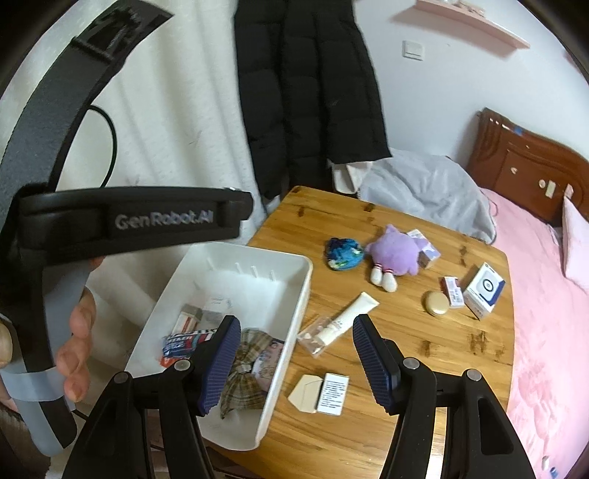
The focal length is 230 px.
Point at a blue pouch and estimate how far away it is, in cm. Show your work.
Pixel: (344, 254)
Endpoints: (324, 254), (364, 254)
Span in pixels = 364 - 324 = 40 px
Physical span ≈ 8.0 cm
Depth = focal length × physical span / span in pixels = 230 × 8.0 / 40 = 46.0 cm
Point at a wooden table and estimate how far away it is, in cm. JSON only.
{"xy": [478, 353], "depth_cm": 30.2}
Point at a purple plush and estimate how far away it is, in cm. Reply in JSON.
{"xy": [394, 254], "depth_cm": 39.8}
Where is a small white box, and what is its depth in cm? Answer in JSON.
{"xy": [333, 394], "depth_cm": 27.9}
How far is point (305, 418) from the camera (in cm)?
28.5
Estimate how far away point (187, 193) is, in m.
0.09
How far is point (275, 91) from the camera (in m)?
0.47
